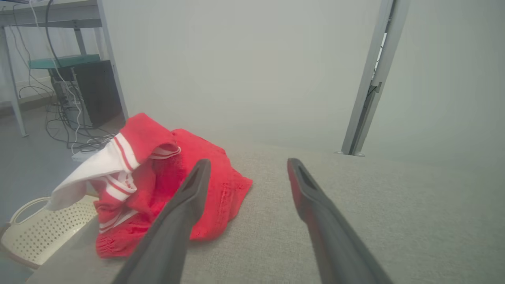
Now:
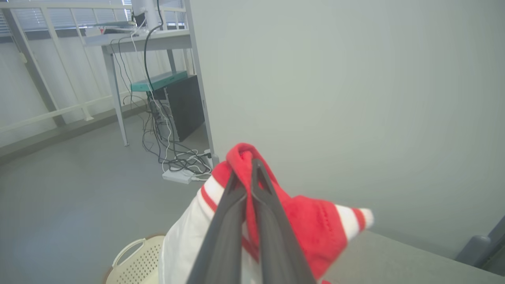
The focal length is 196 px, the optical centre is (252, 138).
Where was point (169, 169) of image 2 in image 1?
[79, 151]
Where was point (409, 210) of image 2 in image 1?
[293, 140]
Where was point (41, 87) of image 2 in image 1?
out of view
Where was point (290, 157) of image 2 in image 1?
[202, 111]
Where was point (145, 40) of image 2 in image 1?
[47, 7]
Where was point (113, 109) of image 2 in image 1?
[7, 101]
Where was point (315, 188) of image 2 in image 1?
[226, 137]
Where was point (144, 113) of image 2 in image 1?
[48, 105]
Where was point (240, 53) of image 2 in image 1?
[148, 15]
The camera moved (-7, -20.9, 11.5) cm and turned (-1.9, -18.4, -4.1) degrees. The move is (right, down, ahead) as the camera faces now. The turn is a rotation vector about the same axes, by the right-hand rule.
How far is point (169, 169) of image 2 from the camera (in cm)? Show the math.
Match in image 1: (79, 151)
Lens distortion: too large to triangulate
Estimated depth ~ 117.8 cm
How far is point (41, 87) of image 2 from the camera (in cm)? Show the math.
Match in image 1: out of view, so can't triangulate
Estimated depth ~ 158.7 cm
